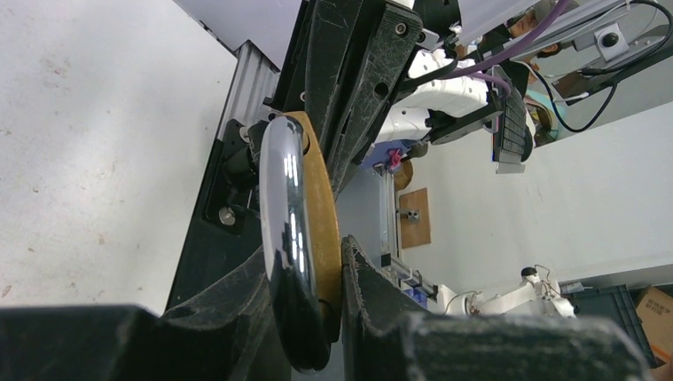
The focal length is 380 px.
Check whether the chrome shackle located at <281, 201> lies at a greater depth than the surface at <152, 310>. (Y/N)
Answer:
N
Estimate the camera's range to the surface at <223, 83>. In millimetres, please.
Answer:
677
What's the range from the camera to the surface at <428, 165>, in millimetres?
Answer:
3076
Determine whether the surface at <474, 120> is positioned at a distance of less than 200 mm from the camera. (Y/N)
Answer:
N
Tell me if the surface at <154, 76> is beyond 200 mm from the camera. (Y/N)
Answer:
Y
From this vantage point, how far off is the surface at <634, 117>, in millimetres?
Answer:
2378
